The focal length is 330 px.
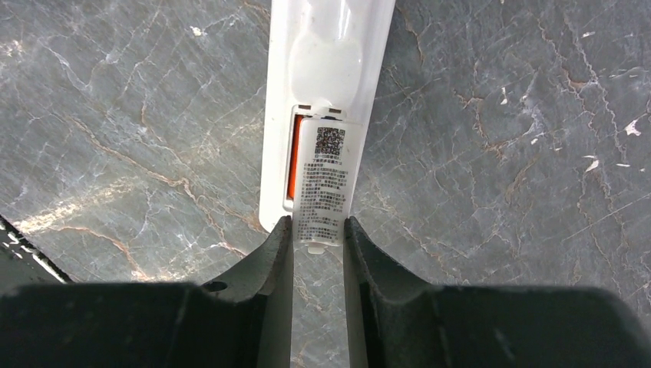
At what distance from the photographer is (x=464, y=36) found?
0.152 meters

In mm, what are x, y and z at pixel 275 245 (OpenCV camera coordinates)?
(-16, 19, 106)

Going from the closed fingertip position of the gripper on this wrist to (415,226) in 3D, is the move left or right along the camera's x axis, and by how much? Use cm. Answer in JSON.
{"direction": "right", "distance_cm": 5.9}

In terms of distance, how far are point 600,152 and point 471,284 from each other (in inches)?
4.55

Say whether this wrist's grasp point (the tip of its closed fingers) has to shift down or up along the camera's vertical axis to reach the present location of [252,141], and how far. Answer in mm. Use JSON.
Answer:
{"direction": "up", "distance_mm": 40}

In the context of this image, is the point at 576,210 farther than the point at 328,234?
Yes

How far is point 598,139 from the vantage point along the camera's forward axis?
0.180 meters

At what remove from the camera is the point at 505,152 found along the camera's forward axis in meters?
0.182

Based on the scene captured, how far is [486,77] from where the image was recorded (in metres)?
0.161

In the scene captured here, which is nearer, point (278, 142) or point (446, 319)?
point (446, 319)

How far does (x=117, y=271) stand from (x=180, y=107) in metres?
0.127

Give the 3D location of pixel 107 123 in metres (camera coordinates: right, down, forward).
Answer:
(-0.111, -0.031, 0.168)

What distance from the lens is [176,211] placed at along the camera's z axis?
19.6cm

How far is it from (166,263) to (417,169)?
0.168 metres

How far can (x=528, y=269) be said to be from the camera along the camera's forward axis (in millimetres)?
228

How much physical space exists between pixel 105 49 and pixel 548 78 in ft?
0.693

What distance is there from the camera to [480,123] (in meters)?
0.173

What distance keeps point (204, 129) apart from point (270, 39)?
0.198 feet

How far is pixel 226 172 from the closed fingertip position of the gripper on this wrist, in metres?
0.067

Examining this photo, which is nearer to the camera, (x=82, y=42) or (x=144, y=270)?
(x=82, y=42)

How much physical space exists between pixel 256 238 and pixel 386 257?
127 mm

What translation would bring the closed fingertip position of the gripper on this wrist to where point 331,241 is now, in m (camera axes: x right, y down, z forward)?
(0.005, 0.010, 0.004)

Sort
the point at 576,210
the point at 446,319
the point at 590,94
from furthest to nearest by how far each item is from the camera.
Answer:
the point at 576,210 → the point at 590,94 → the point at 446,319

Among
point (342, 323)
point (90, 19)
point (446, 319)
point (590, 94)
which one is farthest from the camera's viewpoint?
point (342, 323)

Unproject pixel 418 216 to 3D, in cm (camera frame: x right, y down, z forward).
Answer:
(5.7, 1.9, 20.2)

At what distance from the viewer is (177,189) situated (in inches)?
7.41

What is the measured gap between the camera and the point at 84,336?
0.102 feet
